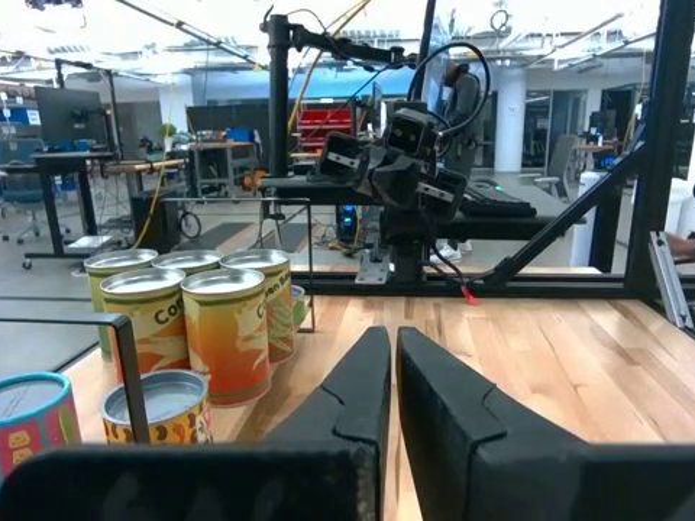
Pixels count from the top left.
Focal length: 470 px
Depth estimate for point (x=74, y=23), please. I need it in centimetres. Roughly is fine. around 493 centimetres
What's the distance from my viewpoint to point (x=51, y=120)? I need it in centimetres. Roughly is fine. around 402 centimetres
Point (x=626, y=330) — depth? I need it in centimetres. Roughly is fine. around 61 centimetres
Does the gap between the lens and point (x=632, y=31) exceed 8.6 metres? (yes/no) no
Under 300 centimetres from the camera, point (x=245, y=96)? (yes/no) no
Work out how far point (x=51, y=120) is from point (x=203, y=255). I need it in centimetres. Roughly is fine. around 444 centimetres
